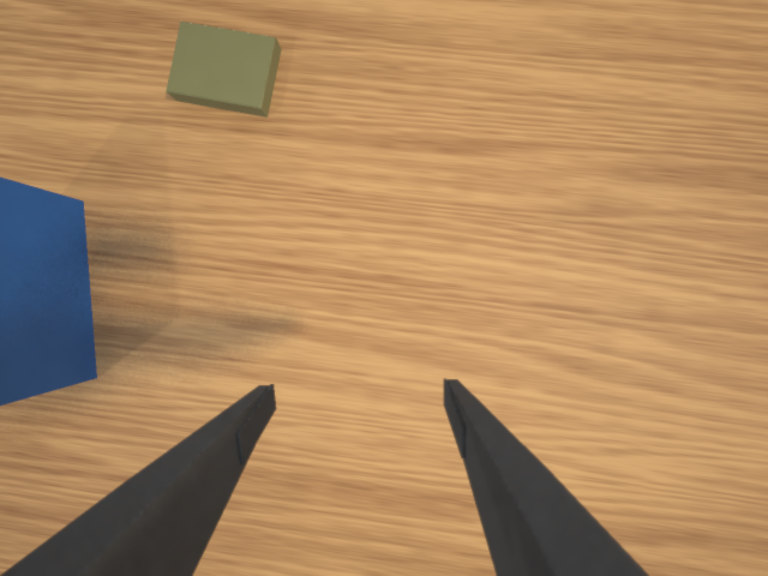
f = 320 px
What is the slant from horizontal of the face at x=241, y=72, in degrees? 0 degrees.
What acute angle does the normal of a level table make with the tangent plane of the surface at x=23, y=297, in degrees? 0 degrees.
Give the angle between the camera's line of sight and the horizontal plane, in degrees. 87 degrees.
